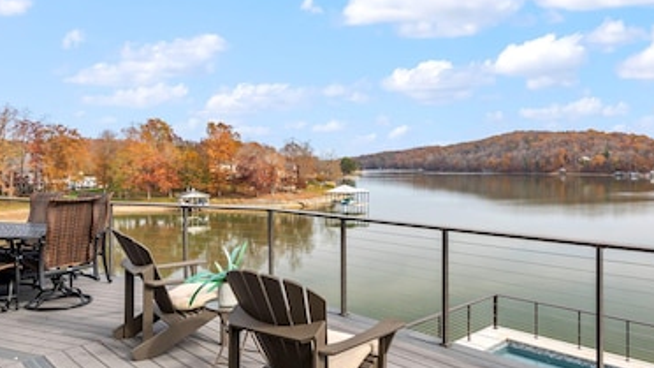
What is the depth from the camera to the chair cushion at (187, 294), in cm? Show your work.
Edge pixels: (168, 296), (217, 295)
Real span parallel to the image plane ≈ 31.9 cm
Span in pixels = √((217 − 168)² + (296 − 295)²) = 49 px
Focal length ≈ 540 px
Distance from the camera = focal length × real span ÷ span in pixels = 540 × 31.9 ÷ 49 = 351.6 cm
